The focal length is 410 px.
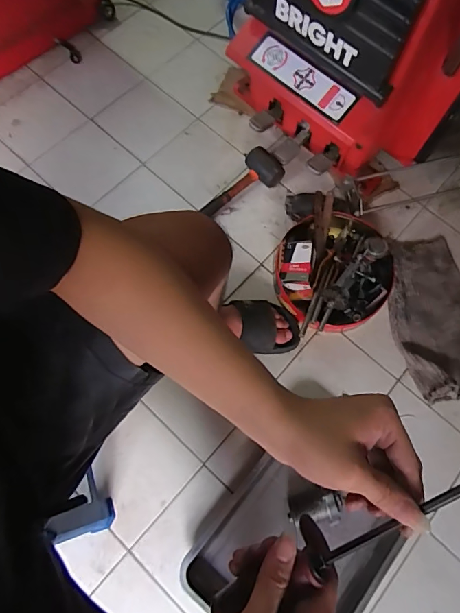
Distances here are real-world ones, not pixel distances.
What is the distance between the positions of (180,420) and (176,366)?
52.4 cm

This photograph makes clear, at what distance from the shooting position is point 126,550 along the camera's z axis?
0.782m

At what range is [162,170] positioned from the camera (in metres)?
1.002

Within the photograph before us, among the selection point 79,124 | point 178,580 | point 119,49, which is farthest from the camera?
point 119,49

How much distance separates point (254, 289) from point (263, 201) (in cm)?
22.6

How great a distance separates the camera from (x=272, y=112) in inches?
38.51

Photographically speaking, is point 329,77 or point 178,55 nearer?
point 329,77

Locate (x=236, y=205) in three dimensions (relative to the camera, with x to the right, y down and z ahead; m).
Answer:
(0.017, -0.244, 0.971)

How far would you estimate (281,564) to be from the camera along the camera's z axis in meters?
0.312

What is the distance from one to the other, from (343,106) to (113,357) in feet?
2.125

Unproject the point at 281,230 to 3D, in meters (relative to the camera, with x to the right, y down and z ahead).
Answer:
(0.125, -0.184, 0.964)

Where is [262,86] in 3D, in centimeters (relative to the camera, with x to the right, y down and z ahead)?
(7.2, -48.5, 87.4)

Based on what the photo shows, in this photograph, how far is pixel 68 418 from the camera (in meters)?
0.448

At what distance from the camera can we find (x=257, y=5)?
0.750 metres

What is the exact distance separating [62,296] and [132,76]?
94.1 centimetres

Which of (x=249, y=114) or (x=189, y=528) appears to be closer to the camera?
(x=189, y=528)

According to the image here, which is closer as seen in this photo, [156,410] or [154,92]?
[156,410]

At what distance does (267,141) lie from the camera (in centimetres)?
101.7

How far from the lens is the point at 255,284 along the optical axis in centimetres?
93.1

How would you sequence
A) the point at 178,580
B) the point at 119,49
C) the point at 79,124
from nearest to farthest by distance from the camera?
1. the point at 178,580
2. the point at 79,124
3. the point at 119,49

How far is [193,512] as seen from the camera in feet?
2.617

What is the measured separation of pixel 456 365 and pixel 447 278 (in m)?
0.208

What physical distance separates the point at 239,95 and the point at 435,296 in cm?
71.6
